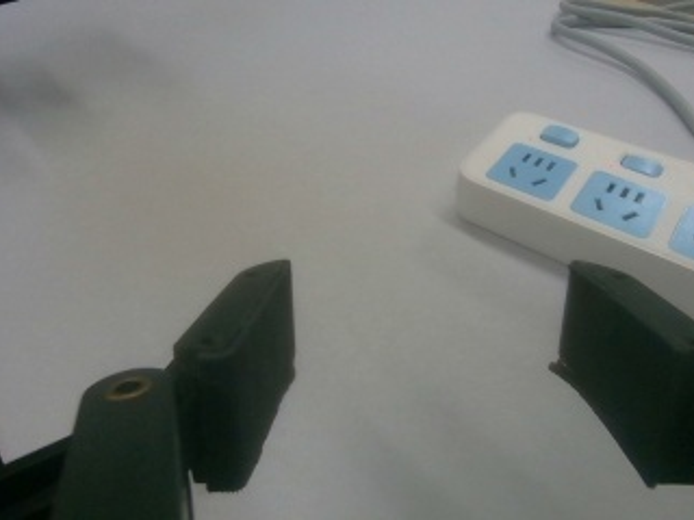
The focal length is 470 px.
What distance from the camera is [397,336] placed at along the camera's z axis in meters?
0.202

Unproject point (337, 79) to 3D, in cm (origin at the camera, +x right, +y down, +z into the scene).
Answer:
(-0.7, -13.4, 35.0)

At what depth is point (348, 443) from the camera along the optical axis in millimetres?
174

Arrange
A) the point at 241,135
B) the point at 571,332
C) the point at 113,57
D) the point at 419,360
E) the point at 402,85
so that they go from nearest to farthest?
the point at 571,332 → the point at 419,360 → the point at 241,135 → the point at 402,85 → the point at 113,57

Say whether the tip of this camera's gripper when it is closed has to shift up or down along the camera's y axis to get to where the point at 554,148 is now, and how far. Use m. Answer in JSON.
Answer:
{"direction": "up", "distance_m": 0.063}

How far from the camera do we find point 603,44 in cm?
33.0

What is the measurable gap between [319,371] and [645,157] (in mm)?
186

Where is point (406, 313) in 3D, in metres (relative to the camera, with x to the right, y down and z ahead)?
(0.027, 0.024, 0.209)

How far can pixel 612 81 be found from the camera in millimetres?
316

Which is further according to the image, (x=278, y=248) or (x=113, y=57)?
(x=113, y=57)

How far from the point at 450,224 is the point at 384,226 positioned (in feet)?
0.111

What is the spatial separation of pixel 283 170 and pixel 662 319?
0.240 meters

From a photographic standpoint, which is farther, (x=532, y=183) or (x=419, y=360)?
(x=532, y=183)

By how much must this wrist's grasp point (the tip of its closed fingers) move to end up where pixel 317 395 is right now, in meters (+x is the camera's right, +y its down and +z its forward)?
(-0.030, 0.047, 0.077)

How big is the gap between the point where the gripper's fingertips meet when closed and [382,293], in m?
0.107

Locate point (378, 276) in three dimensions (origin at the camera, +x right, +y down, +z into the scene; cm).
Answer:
(1.5, 0.8, 22.5)

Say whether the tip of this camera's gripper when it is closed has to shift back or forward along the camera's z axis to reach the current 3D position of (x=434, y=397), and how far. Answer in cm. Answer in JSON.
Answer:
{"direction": "forward", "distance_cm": 7.1}

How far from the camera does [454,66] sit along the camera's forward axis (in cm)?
34.8

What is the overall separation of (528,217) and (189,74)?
0.288 m

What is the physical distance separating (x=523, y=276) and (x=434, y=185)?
7.7 cm

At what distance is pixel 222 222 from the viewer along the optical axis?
0.260 metres

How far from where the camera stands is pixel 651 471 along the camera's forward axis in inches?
2.76

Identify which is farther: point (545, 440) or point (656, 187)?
point (656, 187)

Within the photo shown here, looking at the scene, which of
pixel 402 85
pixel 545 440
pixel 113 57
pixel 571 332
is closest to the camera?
pixel 571 332

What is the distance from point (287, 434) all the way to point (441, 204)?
0.141m

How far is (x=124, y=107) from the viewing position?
1.149 ft

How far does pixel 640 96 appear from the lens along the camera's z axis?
11.86 inches
